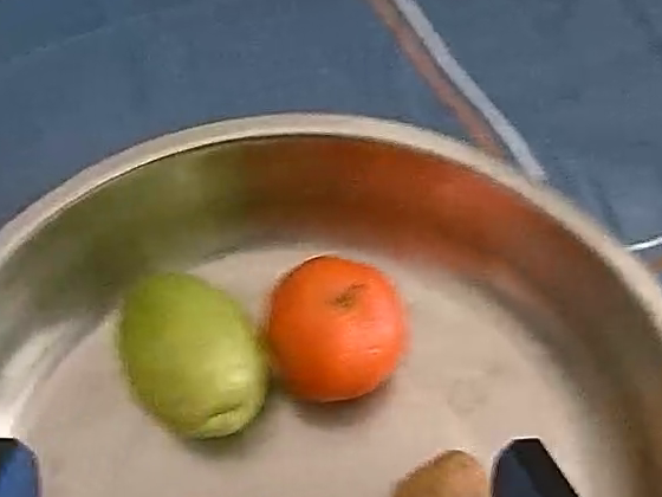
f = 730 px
### If the camera wanted to lean toward the green fruit seen at [190, 354], which way would it lean, left or right?
left

### Is a small leftward camera yaw a good way to centre the metal bowl seen at [53, 273]?
yes

